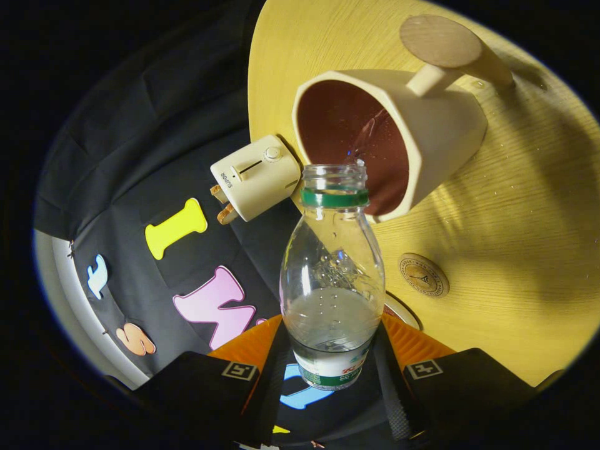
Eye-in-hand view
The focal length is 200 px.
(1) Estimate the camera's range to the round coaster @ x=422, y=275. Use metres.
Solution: 0.296
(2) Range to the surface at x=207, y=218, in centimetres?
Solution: 72.2
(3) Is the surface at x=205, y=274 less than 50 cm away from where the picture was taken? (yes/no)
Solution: No
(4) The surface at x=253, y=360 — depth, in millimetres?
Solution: 80
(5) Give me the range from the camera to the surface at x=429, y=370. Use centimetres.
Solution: 5.0
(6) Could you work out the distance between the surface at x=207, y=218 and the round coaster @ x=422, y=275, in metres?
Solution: 0.716
